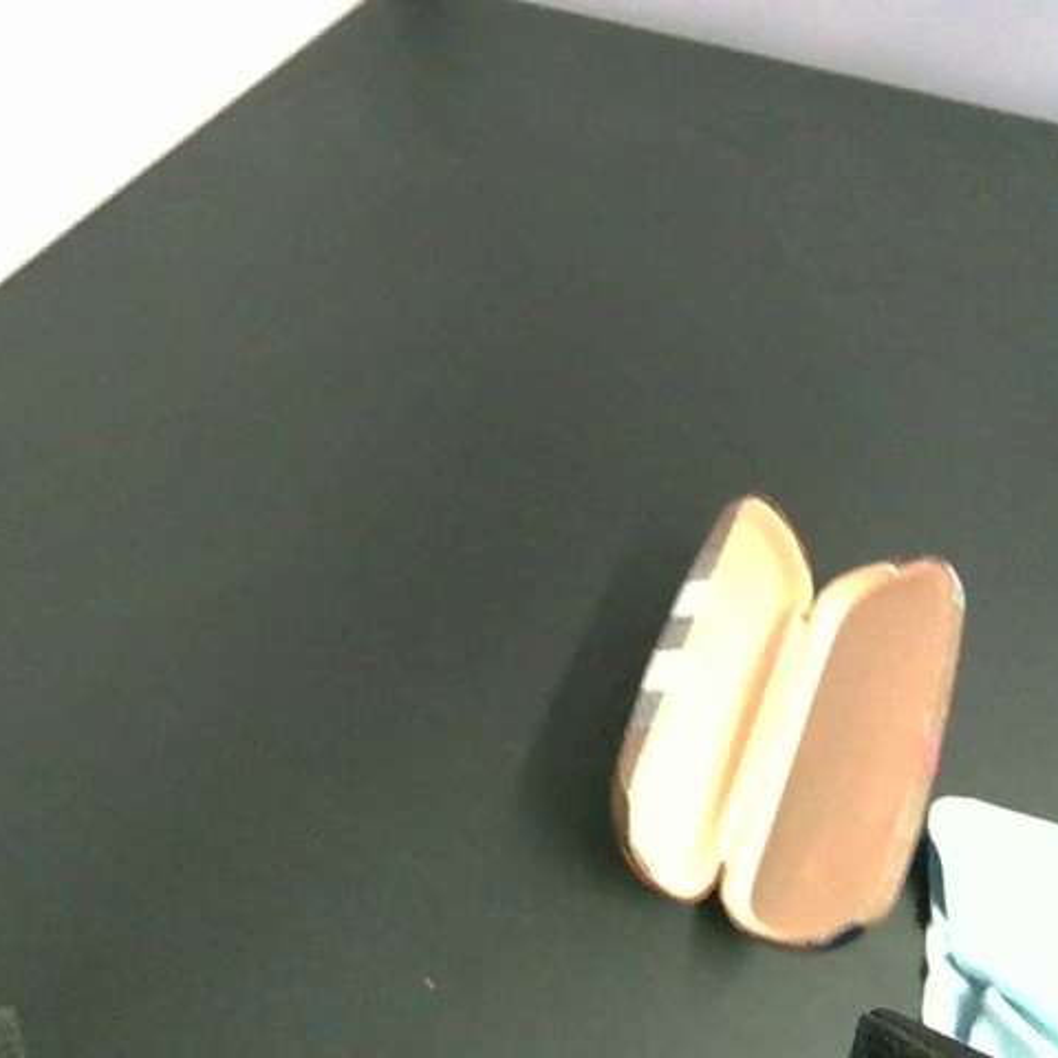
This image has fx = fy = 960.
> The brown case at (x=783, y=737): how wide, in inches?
about 3.7 inches
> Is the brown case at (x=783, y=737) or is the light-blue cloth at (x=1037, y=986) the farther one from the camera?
the brown case
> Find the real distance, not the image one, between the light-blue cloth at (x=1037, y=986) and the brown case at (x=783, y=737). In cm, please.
about 10.6 centimeters
